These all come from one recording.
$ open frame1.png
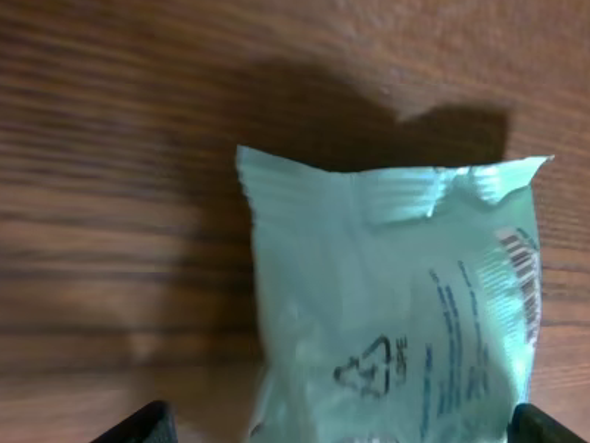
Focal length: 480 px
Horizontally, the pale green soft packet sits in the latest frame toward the right.
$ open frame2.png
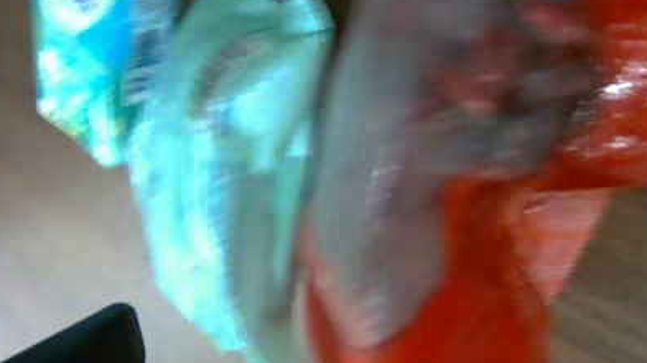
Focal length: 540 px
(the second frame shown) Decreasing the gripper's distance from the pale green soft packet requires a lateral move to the left.
